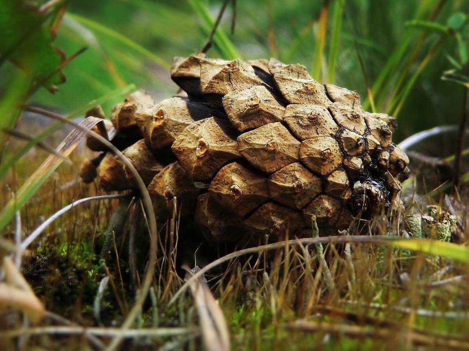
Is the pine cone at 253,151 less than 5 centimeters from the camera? Nope
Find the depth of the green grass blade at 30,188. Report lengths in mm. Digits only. 113
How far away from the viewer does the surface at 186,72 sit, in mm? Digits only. 129
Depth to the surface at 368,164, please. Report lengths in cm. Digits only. 11.8
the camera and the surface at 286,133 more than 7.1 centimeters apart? Yep
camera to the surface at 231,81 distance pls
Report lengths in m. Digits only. 0.123
